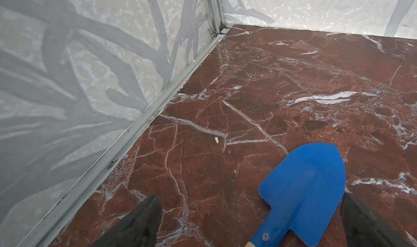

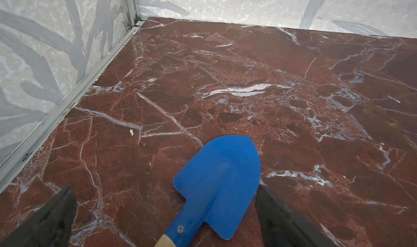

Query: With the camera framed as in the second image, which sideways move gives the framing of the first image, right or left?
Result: Left.
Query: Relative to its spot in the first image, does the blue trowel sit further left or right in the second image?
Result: Left.
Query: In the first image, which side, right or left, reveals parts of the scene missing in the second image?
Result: Left.
